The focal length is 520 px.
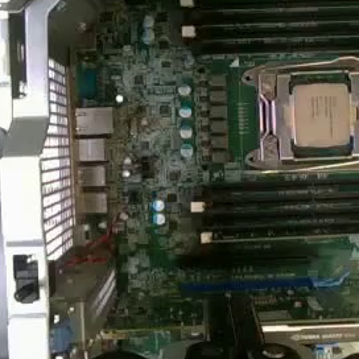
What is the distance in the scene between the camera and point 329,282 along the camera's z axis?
349 millimetres

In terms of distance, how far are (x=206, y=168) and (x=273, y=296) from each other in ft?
0.312

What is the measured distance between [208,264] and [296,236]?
0.067 metres

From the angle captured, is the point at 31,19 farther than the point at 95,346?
No

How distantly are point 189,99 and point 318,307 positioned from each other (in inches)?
6.22

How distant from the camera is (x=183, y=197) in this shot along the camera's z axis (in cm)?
36.0

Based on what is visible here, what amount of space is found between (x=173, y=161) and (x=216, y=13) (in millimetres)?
105

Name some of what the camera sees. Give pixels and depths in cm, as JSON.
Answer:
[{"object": "silver processor", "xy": [320, 116], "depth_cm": 34.7}]

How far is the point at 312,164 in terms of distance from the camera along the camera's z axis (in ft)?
1.156

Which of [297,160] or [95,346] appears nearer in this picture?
[95,346]

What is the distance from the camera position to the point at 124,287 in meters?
0.365

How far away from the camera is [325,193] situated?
35.3 cm

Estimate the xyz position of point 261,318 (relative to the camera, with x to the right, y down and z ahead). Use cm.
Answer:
(4.7, 7.9, 29.9)

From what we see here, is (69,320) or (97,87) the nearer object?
(69,320)

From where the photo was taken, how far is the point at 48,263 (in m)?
0.216

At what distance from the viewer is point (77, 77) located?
0.339 meters

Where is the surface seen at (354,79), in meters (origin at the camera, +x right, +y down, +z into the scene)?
(0.118, -0.067, 0.345)

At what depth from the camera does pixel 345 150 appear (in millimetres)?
350
